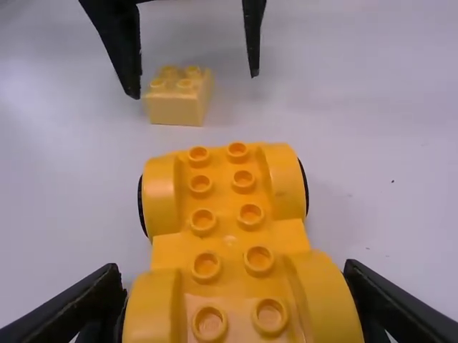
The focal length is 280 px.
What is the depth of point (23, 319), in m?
0.060
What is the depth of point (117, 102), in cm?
19.0
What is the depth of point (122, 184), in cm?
13.9
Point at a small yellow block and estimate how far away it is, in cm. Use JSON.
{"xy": [177, 96], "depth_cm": 15.4}
